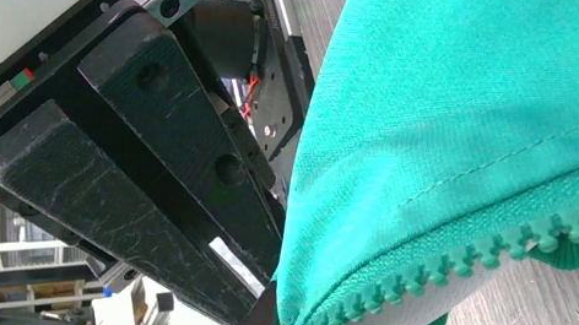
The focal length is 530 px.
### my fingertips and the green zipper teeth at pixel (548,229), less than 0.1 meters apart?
yes

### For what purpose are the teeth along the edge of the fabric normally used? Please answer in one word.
Fastening

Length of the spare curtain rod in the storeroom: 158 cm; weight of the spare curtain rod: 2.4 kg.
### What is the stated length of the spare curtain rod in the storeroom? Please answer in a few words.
158 cm

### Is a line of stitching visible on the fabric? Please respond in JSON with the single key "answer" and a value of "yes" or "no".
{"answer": "yes"}

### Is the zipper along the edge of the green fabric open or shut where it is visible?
Open

